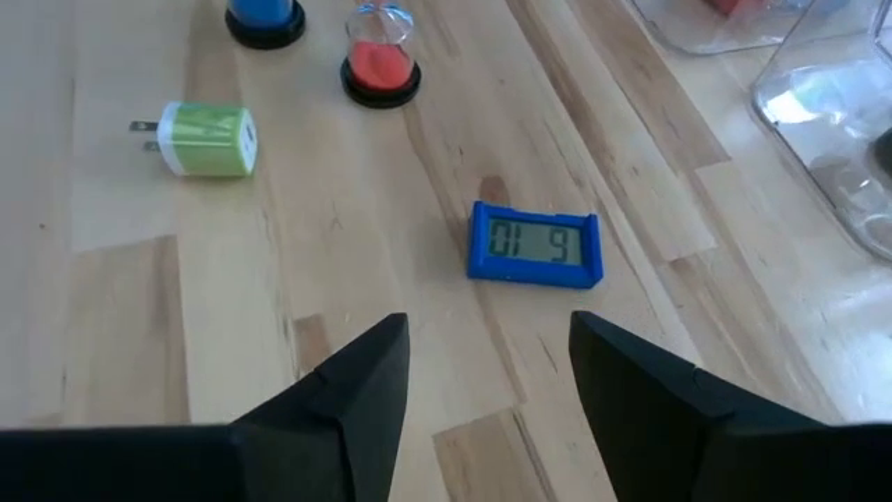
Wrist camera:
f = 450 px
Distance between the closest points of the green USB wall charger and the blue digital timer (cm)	10.7 centimeters
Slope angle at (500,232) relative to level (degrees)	2 deg
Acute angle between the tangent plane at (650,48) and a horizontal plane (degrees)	0 deg
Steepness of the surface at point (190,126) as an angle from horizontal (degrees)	9 deg
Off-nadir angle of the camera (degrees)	27 deg
